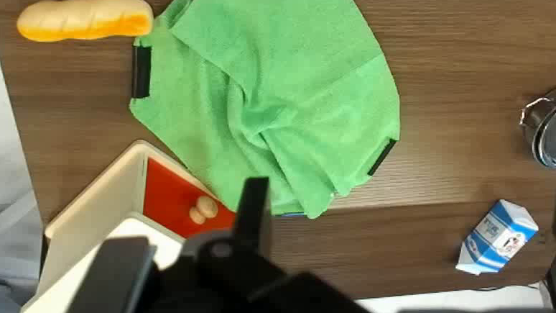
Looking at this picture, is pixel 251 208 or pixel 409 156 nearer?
pixel 251 208

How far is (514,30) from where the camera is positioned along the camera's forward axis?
0.486 m

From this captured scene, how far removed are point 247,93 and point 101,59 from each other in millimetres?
127

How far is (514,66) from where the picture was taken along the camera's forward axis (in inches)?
20.11

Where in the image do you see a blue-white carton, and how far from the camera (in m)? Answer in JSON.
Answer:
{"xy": [498, 236], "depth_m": 0.628}

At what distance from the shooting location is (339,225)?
62.4 centimetres

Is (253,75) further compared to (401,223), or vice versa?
(401,223)

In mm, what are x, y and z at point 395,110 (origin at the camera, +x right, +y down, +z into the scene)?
(119, -47, 525)

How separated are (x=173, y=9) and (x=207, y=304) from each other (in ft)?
1.218

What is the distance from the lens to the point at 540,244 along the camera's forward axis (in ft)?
2.270

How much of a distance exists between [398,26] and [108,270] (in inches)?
16.43

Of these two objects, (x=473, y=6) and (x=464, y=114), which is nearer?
(x=473, y=6)

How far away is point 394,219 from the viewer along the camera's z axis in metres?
0.629

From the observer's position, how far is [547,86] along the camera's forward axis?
1.737 ft

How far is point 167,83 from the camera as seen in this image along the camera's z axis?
0.483 metres

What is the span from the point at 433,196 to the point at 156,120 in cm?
32.5

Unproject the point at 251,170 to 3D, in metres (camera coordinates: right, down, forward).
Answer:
(-0.026, 0.015, 0.554)

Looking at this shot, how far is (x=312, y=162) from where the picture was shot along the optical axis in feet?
1.821
